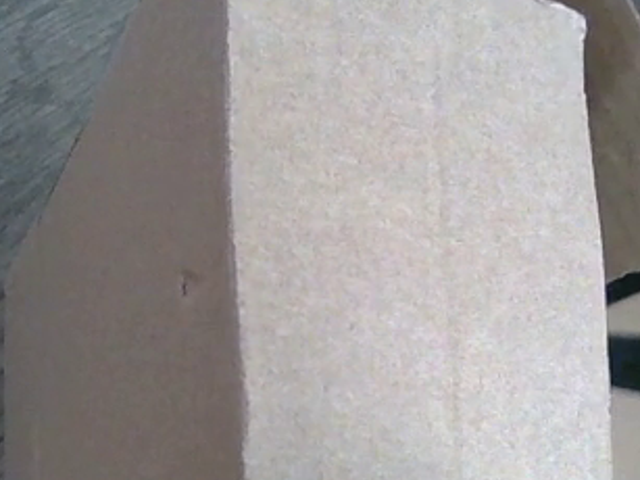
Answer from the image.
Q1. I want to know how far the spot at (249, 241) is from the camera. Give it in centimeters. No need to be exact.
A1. The distance between the lens and the spot at (249, 241) is 9 cm.

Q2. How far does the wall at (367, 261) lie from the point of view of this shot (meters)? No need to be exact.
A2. Measured from the camera, the wall at (367, 261) is 0.09 m away.

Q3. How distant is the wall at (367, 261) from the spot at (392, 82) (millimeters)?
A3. Measured point to point, the spot at (392, 82) and the wall at (367, 261) are 23 mm apart.

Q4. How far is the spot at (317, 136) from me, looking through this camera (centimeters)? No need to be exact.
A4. The z-distance from the camera to the spot at (317, 136) is 9 cm.

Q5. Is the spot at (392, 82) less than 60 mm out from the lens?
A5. No

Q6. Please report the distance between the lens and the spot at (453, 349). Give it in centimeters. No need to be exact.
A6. The estimated depth of the spot at (453, 349) from the camera is 9 cm.

